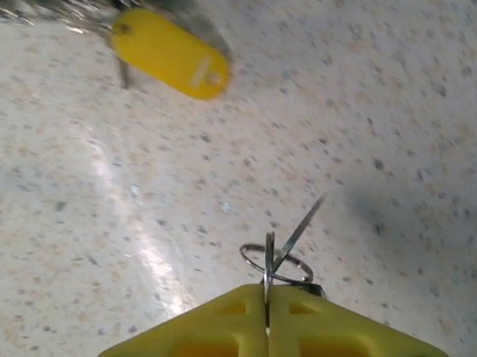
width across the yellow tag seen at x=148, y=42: 0.021 m.
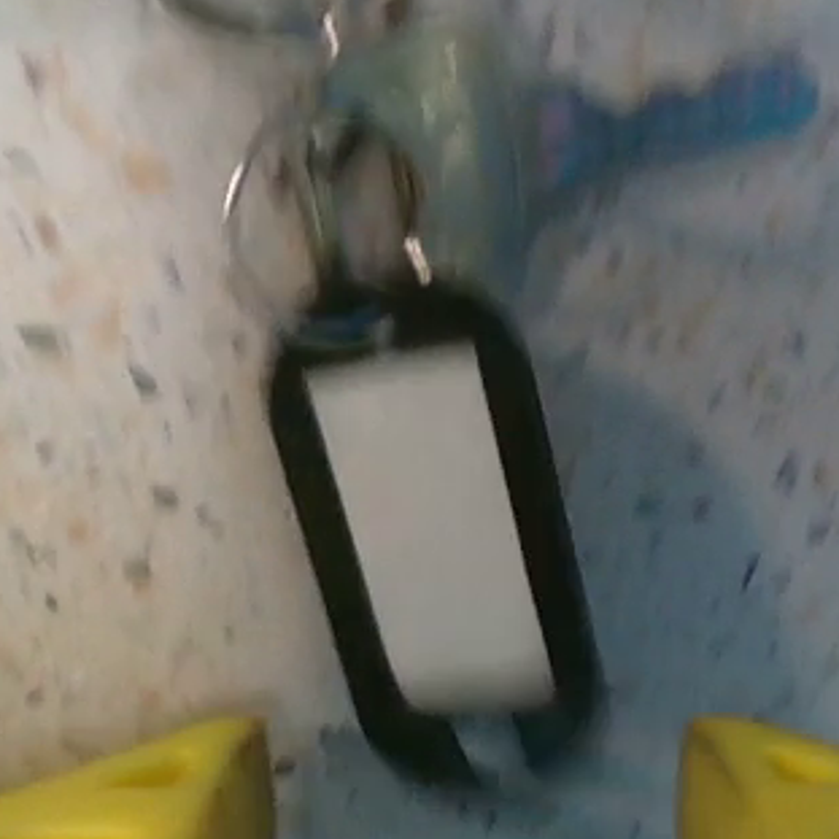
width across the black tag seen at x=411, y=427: 0.021 m.
